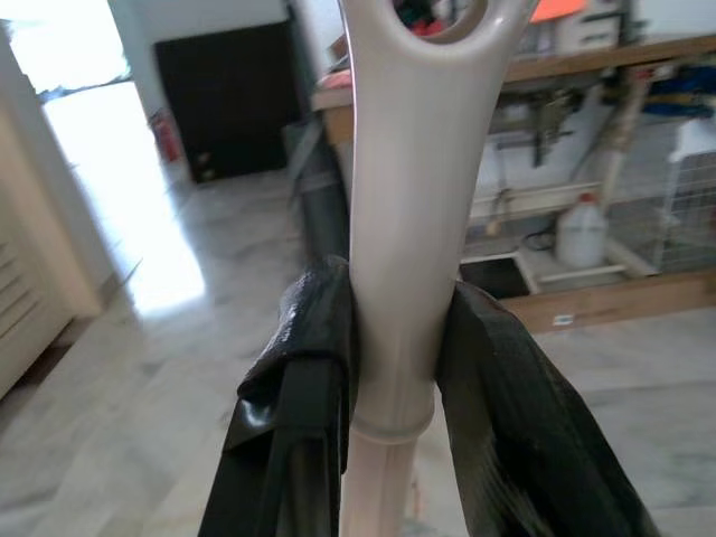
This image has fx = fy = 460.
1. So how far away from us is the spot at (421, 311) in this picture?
8.4 cm
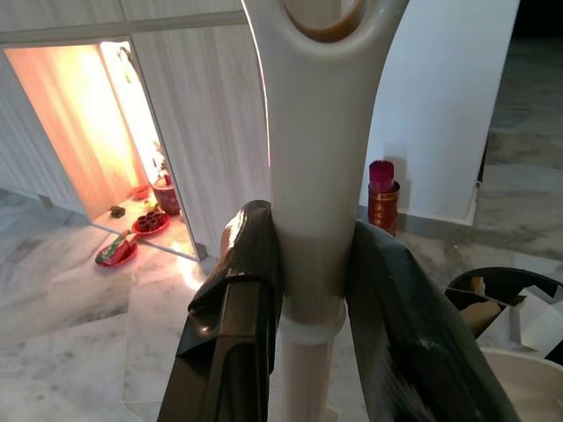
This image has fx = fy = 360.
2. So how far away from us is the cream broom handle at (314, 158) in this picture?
7.3 cm
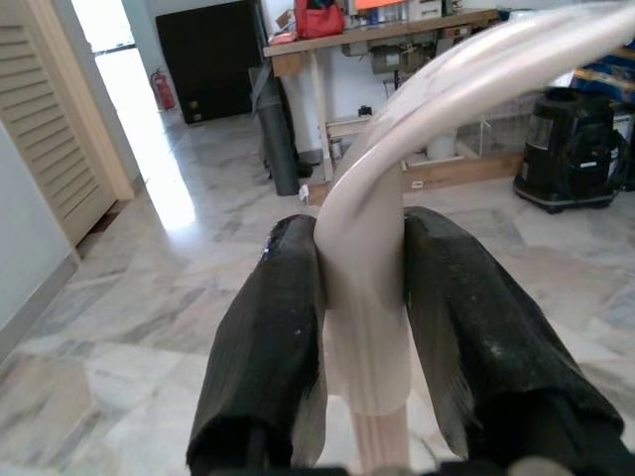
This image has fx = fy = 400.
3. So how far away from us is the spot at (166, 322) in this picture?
129.1 cm
